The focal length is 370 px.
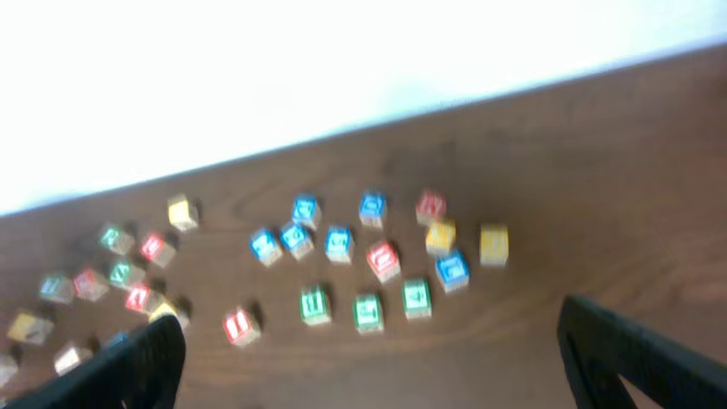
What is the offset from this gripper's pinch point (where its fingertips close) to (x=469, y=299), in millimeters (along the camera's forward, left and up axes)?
(342, -130, -80)

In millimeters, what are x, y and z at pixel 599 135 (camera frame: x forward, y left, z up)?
(517, -338, 95)

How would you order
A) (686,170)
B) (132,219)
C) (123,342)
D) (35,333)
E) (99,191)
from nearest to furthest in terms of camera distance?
(123,342) → (686,170) → (35,333) → (132,219) → (99,191)

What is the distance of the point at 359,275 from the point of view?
479mm

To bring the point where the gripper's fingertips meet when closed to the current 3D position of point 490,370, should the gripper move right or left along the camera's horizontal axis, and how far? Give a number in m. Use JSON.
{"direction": "right", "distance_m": 0.140}

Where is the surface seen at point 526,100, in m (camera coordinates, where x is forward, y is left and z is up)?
(0.574, -0.260, 0.160)

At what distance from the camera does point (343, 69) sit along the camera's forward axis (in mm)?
513

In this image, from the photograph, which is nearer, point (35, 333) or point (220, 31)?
point (220, 31)

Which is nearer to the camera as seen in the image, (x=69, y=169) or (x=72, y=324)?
(x=72, y=324)

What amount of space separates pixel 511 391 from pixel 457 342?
0.232ft

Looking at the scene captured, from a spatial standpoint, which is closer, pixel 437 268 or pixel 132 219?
pixel 437 268

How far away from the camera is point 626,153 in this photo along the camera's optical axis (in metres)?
0.495

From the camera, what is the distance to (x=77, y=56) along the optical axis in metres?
0.446

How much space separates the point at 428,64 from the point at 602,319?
19.82 inches

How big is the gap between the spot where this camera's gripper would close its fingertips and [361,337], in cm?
36.6

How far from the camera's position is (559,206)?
475 millimetres

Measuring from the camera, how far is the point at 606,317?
7.8cm

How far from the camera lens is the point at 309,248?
0.507 meters

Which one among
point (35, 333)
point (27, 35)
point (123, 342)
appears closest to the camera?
point (123, 342)

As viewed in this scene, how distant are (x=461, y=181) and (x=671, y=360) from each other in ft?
1.546

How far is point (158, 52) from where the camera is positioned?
17.94 inches

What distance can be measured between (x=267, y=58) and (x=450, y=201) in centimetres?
31.1

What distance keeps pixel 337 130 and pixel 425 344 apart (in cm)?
35.6

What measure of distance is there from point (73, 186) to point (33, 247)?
0.116 meters

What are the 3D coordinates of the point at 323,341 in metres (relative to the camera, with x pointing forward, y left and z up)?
(0.445, 0.045, -0.167)

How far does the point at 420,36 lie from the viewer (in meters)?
0.489

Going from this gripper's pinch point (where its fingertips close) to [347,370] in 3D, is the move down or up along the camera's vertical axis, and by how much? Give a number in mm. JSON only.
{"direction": "down", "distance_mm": 158}
